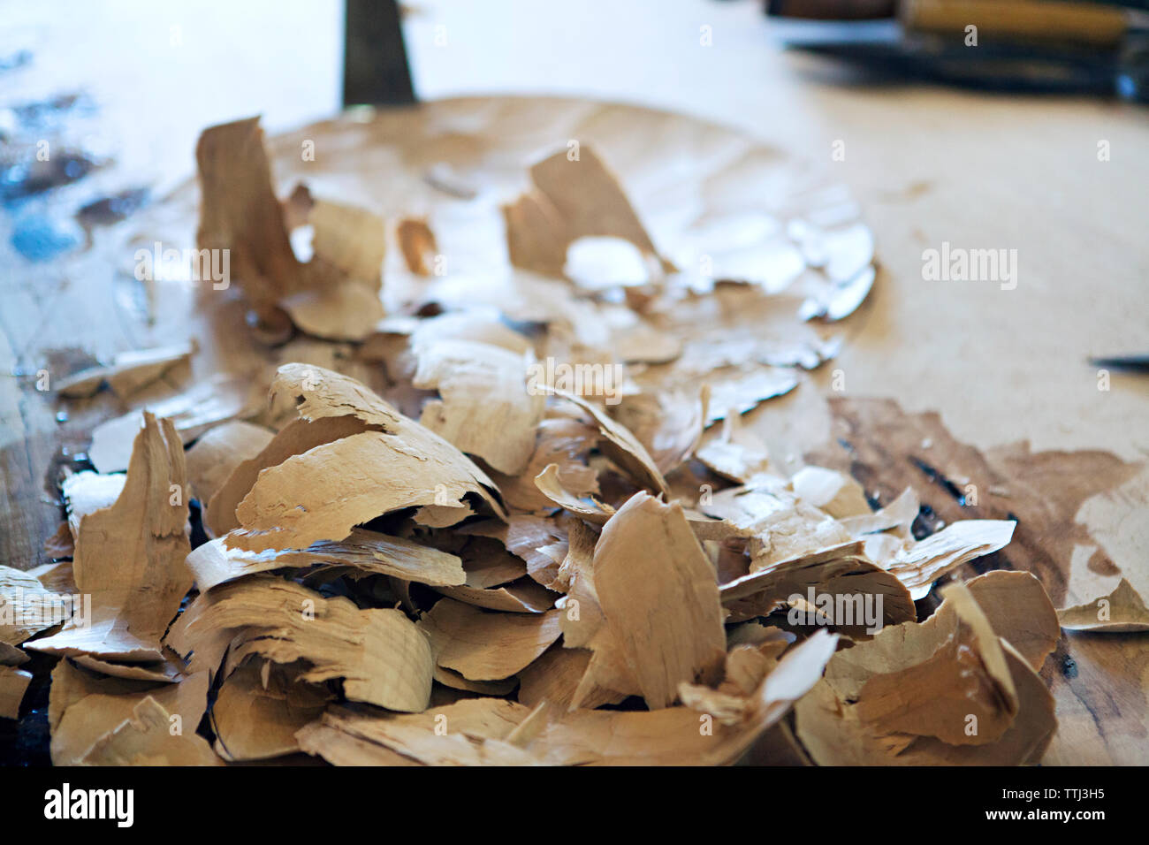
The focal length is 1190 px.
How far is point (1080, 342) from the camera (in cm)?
52.9
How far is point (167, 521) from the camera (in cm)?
39.2
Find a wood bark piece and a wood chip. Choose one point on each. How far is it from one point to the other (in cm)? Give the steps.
Wood bark piece: at (349, 470), depth ≈ 36.4 cm
Wood chip: at (487, 638), depth ≈ 36.7 cm
Offset across the image ≈ 6.7 cm
Depth offset = 36.7 − 36.4 = 0.3 cm
Straight-line distance = √(offset across the image² + depth offset²) = √(6.7² + 0.3²) = 6.7 cm
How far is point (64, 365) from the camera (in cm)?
49.8
